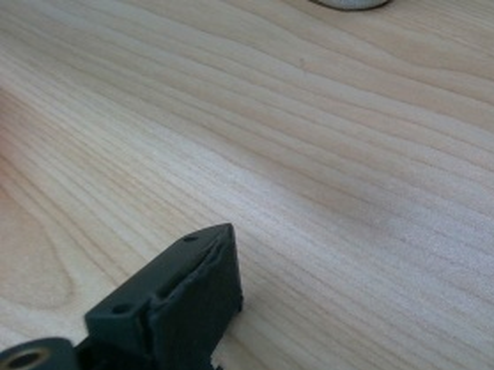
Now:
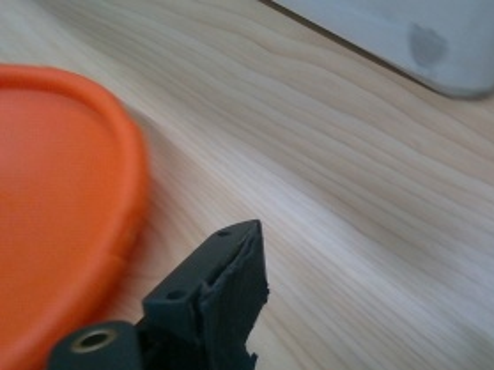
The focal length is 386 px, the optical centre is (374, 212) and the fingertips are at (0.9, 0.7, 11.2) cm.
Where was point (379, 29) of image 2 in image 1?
out of view
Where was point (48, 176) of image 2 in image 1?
out of view
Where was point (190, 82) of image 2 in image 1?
[25, 15]
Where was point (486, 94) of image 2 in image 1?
[382, 3]
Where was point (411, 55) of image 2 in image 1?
out of view
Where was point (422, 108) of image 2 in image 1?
[308, 24]
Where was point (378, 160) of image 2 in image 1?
[256, 82]
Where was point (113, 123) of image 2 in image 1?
out of view
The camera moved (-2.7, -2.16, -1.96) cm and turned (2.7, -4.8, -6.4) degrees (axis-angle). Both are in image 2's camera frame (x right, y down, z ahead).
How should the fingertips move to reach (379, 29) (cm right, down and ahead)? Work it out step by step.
In image 1: out of view, so can't triangulate
Depth ≈ 17.3 cm
Right of the camera = (x − centre x) × depth / focal length = (379 − 374) × 17.3 / 386 = 0.2 cm
Down from the camera = (y − centre y) × depth / focal length = (29 − 212) × 17.3 / 386 = -8.2 cm
From the fingertips = (right, down, depth) − fingertips = (0.2, -8.2, 17.3) − (0.9, 0.7, 11.2) = (-0.7, -8.9, 6.1) cm
Between the fingers? no
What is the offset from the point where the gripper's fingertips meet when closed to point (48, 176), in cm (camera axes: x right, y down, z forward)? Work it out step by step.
In image 1: out of view, so can't triangulate
Depth ≈ 15.8 cm
Right of the camera ≈ -13.5 cm
Down from the camera ≈ -1.5 cm
From the fingertips = (right, down, depth) − fingertips = (-13.5, -1.5, 15.8) − (0.9, 0.7, 11.2) = (-14.4, -2.2, 4.6) cm
Between the fingers? no
